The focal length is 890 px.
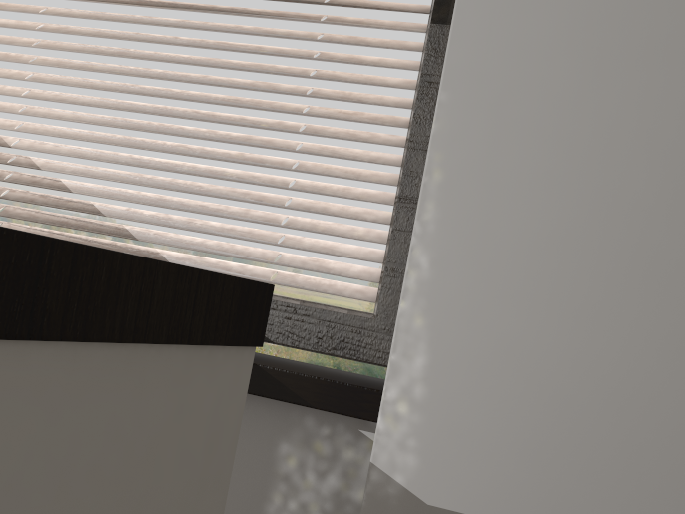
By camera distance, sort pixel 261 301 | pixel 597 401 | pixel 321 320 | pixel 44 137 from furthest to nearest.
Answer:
1. pixel 44 137
2. pixel 321 320
3. pixel 597 401
4. pixel 261 301

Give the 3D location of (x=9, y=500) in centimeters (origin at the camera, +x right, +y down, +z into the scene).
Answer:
(-17, 13, 46)

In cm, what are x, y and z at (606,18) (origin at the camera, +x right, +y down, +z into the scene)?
(36, -32, 120)

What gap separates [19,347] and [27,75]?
1.53 meters

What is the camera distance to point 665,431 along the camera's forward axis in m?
1.12

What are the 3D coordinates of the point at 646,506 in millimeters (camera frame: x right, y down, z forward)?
(387, 317, 1117)

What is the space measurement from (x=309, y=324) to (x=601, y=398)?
57cm

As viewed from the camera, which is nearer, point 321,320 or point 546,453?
point 546,453

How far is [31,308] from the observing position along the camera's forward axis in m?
0.44

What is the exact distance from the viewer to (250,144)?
65.2 inches

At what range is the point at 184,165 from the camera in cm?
171

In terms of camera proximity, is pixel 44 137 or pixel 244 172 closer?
pixel 244 172

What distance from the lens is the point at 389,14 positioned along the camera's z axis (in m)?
12.5

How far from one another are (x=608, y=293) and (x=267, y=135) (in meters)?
10.6

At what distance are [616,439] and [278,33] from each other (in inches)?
38.3

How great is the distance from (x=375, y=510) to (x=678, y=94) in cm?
69

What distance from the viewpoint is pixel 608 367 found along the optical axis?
1.15 m

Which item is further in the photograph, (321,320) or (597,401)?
(321,320)

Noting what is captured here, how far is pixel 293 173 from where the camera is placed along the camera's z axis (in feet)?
38.6

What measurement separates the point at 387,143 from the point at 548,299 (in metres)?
0.52

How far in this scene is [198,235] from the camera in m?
11.1

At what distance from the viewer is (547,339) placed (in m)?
1.17

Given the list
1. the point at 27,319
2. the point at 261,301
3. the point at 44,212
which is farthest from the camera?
the point at 44,212
